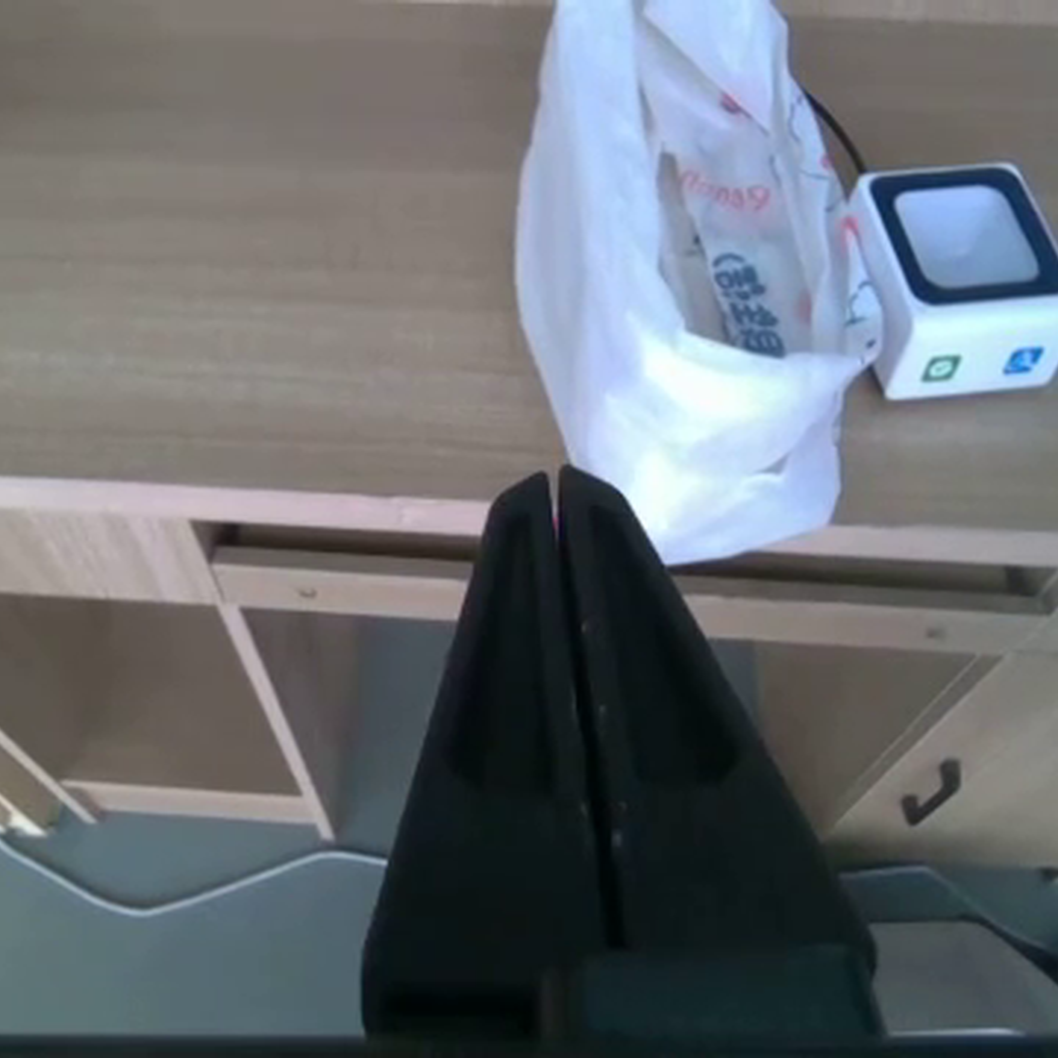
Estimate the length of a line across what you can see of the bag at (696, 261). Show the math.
Actual size ≈ 18.8 cm
Endpoints: (520, 318), (845, 215)
Size in pixels = √((845 - 520)² + (318 - 215)²) = 341 px
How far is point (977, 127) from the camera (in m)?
0.651
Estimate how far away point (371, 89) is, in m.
0.673
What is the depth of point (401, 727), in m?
1.142
